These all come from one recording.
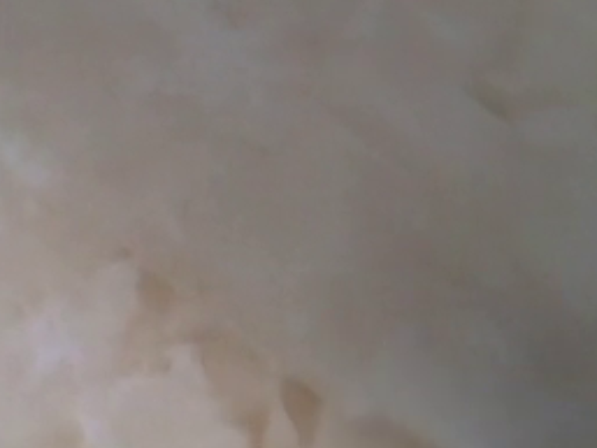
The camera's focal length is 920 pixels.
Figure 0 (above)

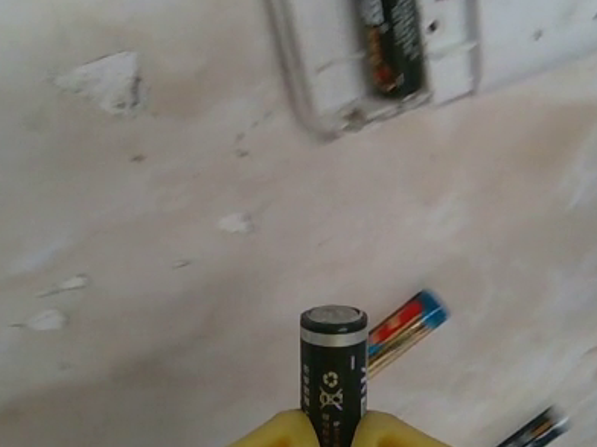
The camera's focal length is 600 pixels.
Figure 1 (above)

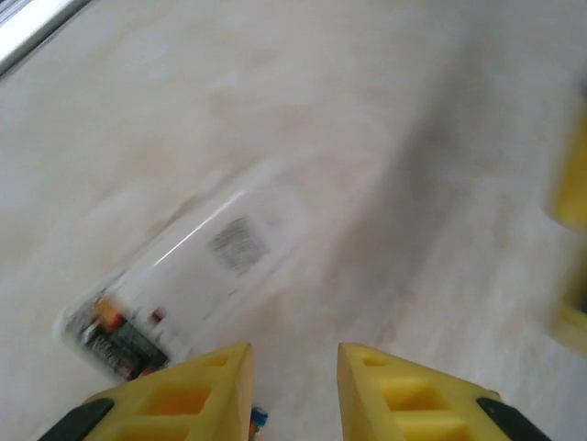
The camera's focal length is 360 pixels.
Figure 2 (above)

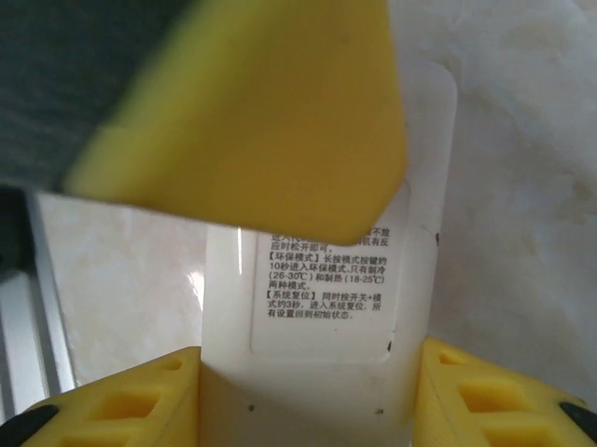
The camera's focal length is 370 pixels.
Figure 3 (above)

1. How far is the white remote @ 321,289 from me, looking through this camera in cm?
7.7
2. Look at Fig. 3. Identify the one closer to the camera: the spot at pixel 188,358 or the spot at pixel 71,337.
spot at pixel 188,358
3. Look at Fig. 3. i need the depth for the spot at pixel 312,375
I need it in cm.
7.7
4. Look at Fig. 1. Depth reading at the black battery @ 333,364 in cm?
8.7
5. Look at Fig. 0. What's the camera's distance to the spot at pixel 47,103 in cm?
19.5
